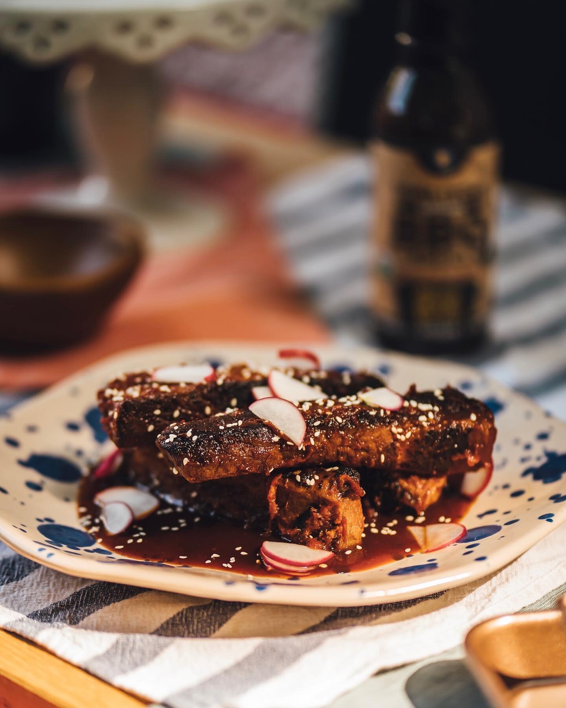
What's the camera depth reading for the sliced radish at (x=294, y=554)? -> Estimated at 49.2 centimeters.
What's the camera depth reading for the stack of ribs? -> Estimated at 50.6 centimeters.
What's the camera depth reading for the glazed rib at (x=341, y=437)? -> Estimated at 50.7 centimeters.
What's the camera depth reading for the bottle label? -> Estimated at 69.7 centimeters.
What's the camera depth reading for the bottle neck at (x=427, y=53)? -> Estimated at 65.7 centimeters.
